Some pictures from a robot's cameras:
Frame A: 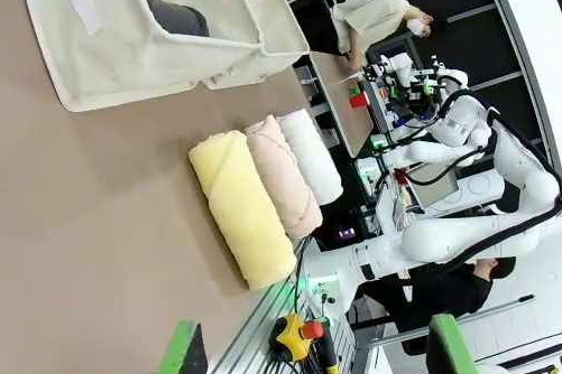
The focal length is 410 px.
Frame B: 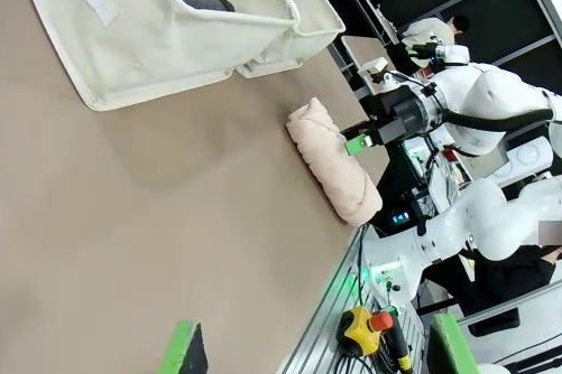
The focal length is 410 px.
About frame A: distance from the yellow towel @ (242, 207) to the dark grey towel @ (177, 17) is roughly 26.3 cm
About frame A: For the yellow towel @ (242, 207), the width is 8.2 cm.
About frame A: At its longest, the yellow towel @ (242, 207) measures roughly 21.1 cm.
